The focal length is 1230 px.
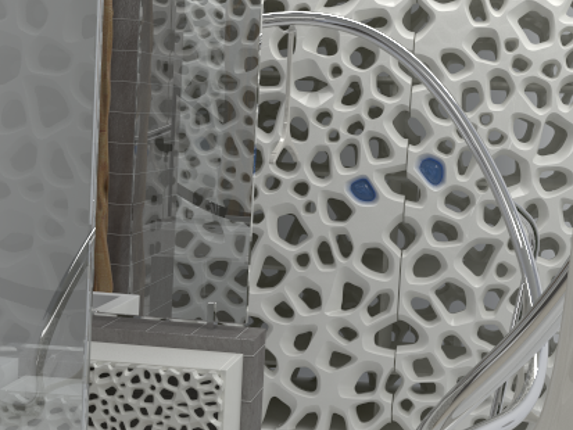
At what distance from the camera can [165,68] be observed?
3.65 m

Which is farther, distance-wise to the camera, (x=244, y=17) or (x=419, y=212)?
(x=419, y=212)

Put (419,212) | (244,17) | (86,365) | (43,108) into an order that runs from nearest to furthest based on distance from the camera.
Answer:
1. (43,108)
2. (86,365)
3. (244,17)
4. (419,212)

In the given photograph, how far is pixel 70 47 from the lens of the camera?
1854mm

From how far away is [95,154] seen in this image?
200 cm

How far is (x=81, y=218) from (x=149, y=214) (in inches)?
68.5

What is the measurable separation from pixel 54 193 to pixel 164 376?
5.12 feet

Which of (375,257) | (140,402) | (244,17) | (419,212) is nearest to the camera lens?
(140,402)

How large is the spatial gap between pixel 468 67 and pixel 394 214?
0.77 metres

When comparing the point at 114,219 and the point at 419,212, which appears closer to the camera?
the point at 114,219

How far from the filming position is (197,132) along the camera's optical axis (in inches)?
144

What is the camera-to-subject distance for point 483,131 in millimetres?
5729

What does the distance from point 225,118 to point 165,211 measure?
33 cm

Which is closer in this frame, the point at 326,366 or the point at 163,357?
the point at 163,357

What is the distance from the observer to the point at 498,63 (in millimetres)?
5696

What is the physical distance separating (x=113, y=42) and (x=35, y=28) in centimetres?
199

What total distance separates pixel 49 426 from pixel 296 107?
13.5 feet

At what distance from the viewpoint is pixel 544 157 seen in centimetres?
573

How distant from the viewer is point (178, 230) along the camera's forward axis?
3685mm

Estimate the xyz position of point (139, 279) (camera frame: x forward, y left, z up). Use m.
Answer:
(3.71, 0.44, -0.19)

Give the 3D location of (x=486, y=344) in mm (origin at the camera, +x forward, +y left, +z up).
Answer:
(5832, -951, -618)

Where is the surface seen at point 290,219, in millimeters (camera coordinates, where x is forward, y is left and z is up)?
(8219, -29, -33)

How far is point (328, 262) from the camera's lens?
6.38m
